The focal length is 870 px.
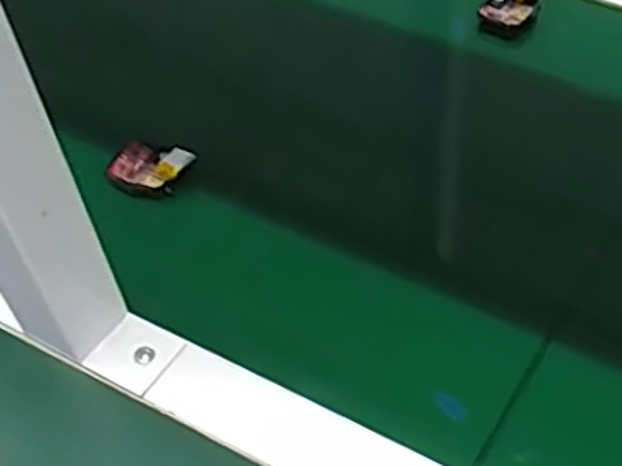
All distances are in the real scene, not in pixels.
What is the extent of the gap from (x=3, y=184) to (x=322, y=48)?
387 millimetres

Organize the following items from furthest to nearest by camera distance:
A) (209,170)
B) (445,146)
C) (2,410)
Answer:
(445,146) > (209,170) > (2,410)

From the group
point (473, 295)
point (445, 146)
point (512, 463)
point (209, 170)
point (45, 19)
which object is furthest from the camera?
point (473, 295)

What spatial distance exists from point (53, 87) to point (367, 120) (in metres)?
0.298

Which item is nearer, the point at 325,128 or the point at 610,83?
the point at 610,83

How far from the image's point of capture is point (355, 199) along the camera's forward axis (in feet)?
2.756

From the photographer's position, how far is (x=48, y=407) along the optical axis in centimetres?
44.9

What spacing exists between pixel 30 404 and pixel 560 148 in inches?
24.37

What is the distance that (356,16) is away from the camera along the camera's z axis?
0.711 meters

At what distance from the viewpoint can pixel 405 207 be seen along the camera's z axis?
2.920 ft

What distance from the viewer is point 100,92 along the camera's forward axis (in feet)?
1.992

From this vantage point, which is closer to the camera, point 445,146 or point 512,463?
point 512,463

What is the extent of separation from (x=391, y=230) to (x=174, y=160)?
39.7 cm

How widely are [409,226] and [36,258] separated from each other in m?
0.556

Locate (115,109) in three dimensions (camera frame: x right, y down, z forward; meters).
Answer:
(-0.133, -0.084, 0.619)

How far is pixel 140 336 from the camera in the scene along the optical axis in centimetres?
46.9

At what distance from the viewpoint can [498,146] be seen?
88.6 centimetres

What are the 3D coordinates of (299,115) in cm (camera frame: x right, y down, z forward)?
(-0.8, -9.7, 73.4)

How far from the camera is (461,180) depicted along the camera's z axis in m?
0.906

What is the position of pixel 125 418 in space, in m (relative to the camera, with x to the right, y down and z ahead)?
(-0.092, 0.093, 0.439)

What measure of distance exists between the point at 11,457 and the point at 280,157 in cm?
38.0

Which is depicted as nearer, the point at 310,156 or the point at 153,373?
the point at 153,373

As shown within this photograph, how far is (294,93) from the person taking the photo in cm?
71.9
